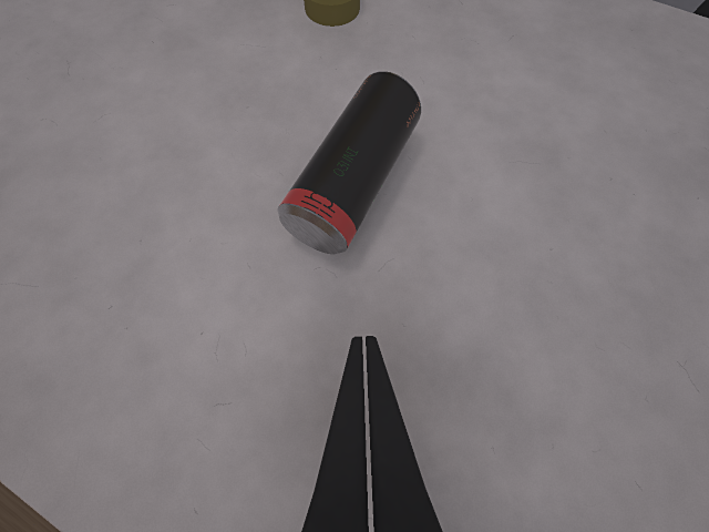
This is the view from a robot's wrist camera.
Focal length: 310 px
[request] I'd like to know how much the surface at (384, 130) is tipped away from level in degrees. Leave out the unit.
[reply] 33
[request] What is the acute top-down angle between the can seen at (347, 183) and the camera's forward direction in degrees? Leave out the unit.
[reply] 25
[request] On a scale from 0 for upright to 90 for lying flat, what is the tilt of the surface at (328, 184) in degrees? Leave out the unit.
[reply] 85
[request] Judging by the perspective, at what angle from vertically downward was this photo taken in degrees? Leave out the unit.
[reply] 20
